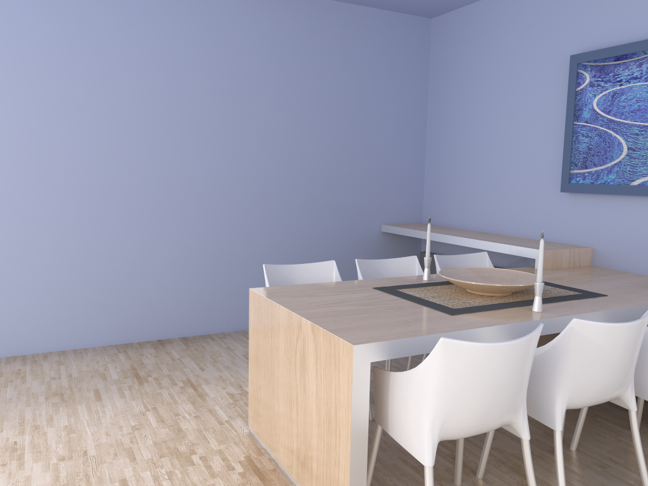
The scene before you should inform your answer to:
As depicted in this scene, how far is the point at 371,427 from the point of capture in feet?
9.40

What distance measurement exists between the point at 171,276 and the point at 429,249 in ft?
6.99

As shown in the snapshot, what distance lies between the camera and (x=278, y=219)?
4.61m

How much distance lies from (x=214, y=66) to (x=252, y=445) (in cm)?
282

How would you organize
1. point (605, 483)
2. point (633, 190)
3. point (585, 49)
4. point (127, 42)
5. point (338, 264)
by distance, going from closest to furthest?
point (605, 483) < point (633, 190) < point (585, 49) < point (127, 42) < point (338, 264)

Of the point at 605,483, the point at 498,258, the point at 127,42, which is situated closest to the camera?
the point at 605,483

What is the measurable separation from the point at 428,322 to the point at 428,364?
0.42m

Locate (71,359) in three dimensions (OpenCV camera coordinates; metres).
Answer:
(-1.70, 0.79, 3.78)

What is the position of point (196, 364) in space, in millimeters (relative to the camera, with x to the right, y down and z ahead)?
(-849, 811, 3738)

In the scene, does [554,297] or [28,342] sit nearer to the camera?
[554,297]

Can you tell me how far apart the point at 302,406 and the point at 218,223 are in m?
2.41

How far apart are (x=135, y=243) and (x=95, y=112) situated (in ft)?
3.14

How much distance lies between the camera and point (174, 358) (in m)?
3.85

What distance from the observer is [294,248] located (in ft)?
15.4

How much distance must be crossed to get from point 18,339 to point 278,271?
2.04 m

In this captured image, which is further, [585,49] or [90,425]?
[585,49]

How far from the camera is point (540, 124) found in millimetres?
4030

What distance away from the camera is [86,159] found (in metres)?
3.89

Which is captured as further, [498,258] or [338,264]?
[338,264]

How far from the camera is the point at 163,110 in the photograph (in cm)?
409

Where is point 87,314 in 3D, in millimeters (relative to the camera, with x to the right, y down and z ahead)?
(-1691, 514, 4015)

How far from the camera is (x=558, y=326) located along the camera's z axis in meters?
2.30

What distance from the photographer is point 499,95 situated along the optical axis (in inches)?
172
